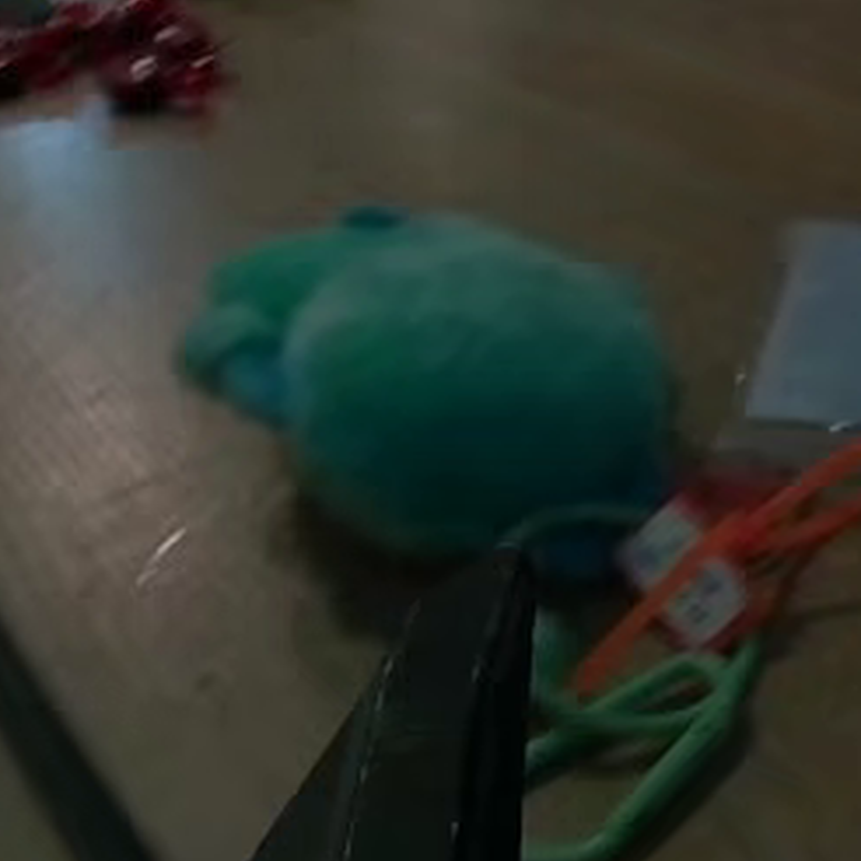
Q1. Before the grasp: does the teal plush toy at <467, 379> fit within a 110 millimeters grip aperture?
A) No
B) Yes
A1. B)

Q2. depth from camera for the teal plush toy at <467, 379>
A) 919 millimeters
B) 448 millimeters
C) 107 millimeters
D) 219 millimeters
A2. D)

